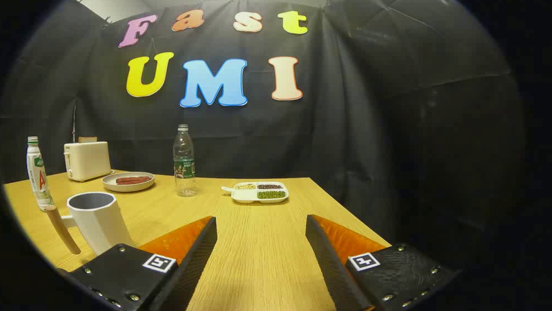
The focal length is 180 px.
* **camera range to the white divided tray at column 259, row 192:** 46.1 centimeters
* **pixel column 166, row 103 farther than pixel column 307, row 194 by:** 26.7 centimeters
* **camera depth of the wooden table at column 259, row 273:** 18.7 centimeters
